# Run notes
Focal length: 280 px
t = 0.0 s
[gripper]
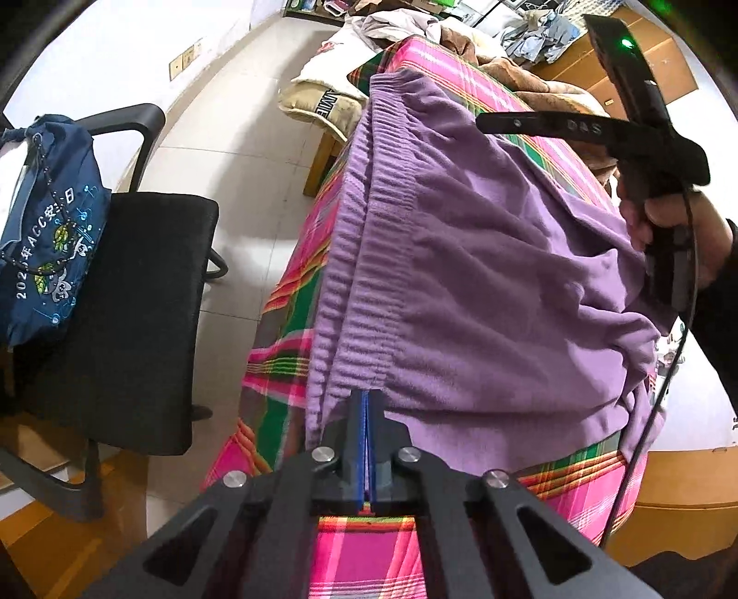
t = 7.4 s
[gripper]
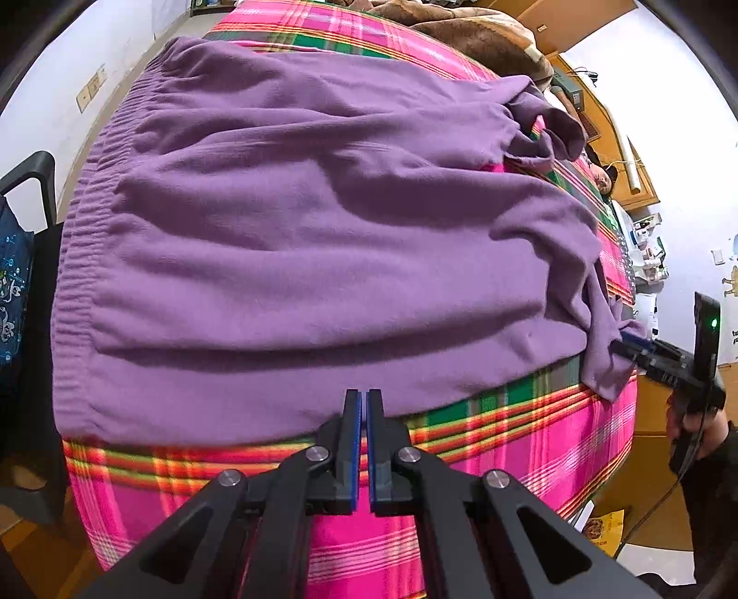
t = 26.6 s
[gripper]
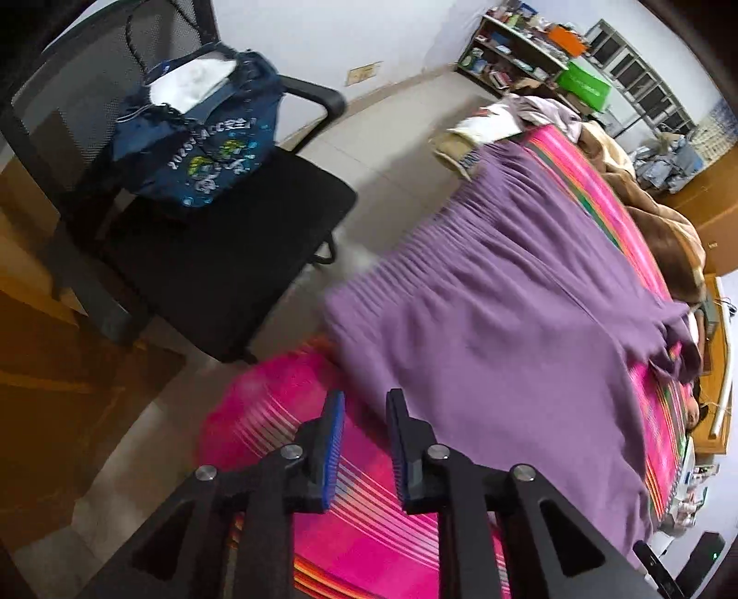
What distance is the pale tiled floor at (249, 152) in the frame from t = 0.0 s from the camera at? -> Its depth is about 33.4 inches.
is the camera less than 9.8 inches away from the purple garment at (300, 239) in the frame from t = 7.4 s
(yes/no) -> yes
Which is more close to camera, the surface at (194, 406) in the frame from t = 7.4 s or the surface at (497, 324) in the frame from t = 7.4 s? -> The nearer one is the surface at (194, 406) in the frame from t = 7.4 s.
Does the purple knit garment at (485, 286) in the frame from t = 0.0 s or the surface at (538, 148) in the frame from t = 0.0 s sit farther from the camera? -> The surface at (538, 148) in the frame from t = 0.0 s, by depth.
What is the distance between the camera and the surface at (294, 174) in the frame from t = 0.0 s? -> Maybe 35.3 inches.
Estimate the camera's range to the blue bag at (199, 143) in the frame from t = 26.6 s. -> Roughly 13.2 inches.
